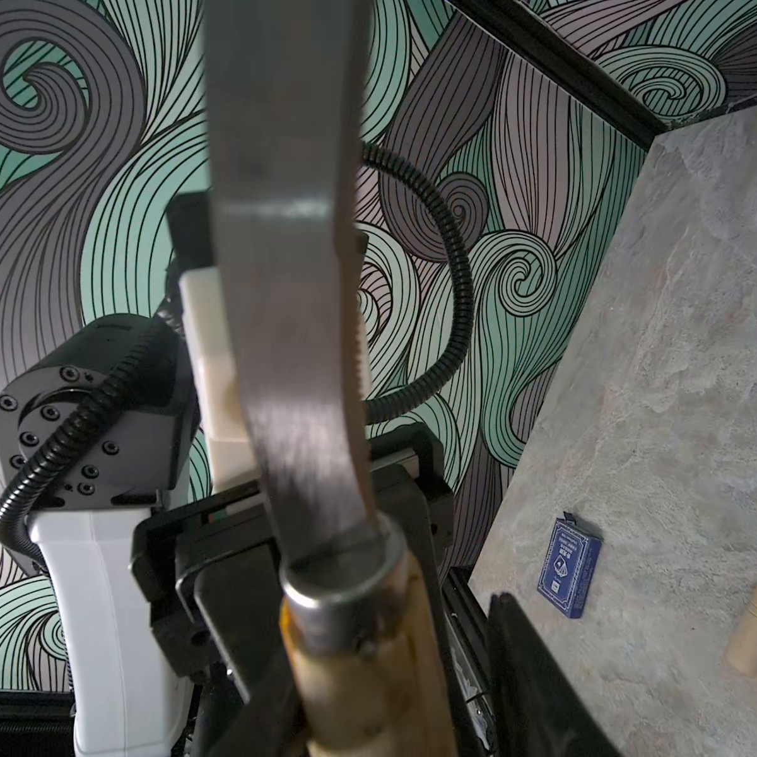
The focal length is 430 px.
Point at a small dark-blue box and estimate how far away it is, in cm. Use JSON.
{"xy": [575, 547], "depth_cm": 51.3}
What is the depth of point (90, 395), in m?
0.17
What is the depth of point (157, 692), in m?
0.24
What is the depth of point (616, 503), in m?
0.51
